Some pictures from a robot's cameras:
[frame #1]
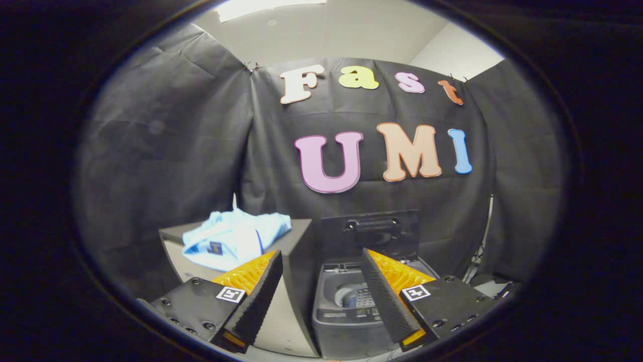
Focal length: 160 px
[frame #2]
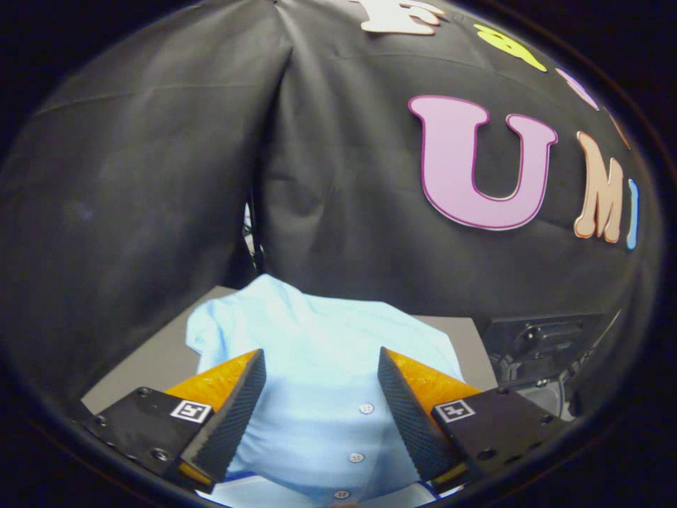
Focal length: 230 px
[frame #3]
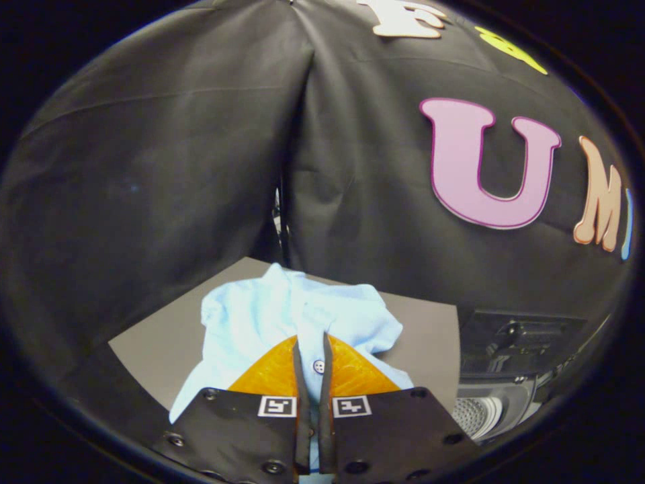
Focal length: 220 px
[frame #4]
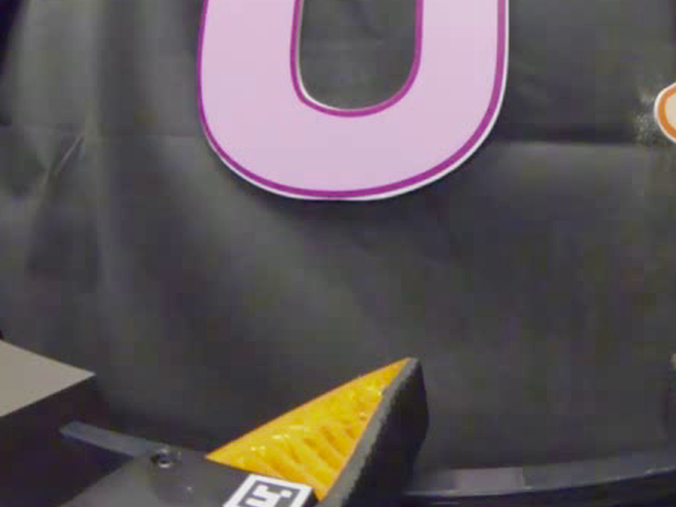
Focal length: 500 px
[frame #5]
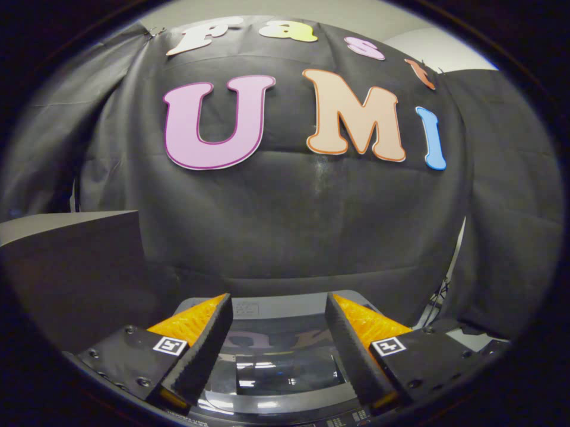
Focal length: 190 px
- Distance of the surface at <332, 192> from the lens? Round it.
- 16 inches
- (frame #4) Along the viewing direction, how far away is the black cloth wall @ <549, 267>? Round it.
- 13 inches
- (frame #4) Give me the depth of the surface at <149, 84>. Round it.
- 16 inches
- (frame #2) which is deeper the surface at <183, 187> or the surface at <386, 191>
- The surface at <386, 191>
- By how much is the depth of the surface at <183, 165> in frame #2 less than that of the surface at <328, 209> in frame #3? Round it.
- 11 inches
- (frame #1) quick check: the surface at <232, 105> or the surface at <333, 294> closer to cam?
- The surface at <333, 294>
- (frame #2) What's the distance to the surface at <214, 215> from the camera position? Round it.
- 13 inches
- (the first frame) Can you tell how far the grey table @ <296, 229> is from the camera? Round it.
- 16 inches
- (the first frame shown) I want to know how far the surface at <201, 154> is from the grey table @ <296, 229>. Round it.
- 20 inches
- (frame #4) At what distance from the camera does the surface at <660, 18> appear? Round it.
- 11 inches
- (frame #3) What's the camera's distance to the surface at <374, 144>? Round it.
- 17 inches
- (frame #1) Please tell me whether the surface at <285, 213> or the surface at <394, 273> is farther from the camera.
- The surface at <285, 213>
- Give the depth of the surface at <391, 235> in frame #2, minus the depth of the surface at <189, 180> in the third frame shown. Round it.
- 7 inches
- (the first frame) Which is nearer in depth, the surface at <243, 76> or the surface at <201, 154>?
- The surface at <201, 154>
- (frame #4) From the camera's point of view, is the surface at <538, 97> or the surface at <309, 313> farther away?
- The surface at <309, 313>
